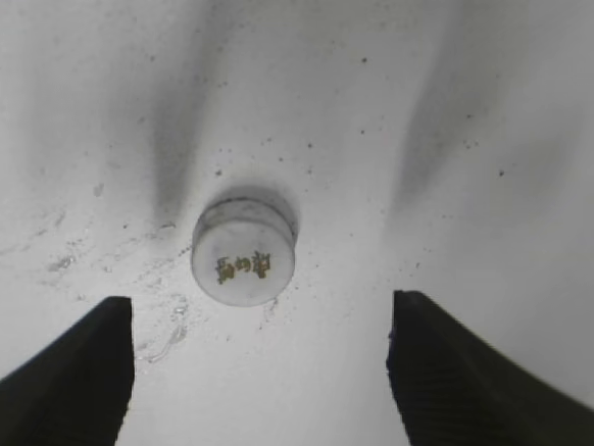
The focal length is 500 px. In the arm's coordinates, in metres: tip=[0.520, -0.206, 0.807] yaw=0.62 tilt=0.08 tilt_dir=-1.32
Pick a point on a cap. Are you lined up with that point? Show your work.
Cap: pixel (244, 263)
Spot straight below the gripper: (265, 285)
Gap right in the image ≈ -0.006 m
Gap up in the image ≈ 0.008 m
Image right, in the arm's axes = (cos(yaw), sin(yaw)) = (cos(0.62), sin(0.62)) = (0.814, 0.581)
Image up, in the arm's axes = (-sin(yaw), cos(yaw)) = (-0.581, 0.814)
Move = gap right × image right + gap up × image up = -0.006 × (0.814, 0.581) + 0.008 × (-0.581, 0.814) = (-0.010, 0.003) m
Goal = tip + move = (0.520, -0.206) + (-0.010, 0.003) = (0.510, -0.203) m
Length of the move = √((-0.010)² + 0.003²) = 0.010 m
Lined up (within 0.02 m)? 0.010 < 0.02, so yes
